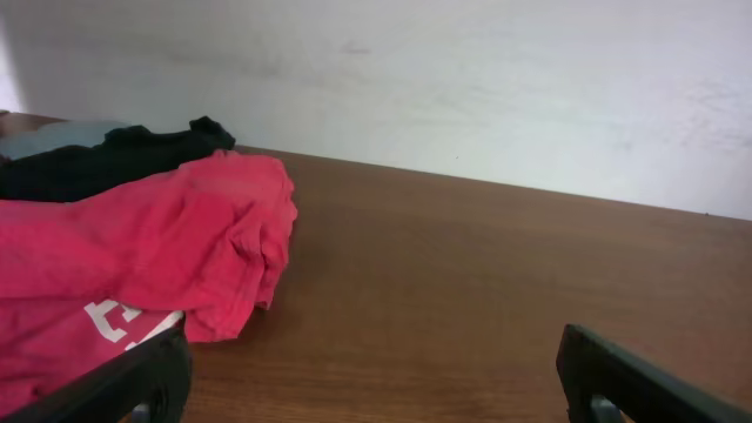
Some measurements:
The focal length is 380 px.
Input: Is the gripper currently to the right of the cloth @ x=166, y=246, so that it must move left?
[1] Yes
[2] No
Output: [1] Yes
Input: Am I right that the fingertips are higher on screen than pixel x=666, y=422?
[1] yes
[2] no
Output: [1] yes
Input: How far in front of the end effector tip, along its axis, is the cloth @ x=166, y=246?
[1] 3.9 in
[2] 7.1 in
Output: [2] 7.1 in
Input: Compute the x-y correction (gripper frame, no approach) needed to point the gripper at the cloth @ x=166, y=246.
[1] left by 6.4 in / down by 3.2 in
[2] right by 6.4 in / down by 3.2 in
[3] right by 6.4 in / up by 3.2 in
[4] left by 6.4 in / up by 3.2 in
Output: [1] left by 6.4 in / down by 3.2 in
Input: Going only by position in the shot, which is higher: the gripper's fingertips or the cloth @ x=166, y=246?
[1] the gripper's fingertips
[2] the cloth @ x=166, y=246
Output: [2] the cloth @ x=166, y=246
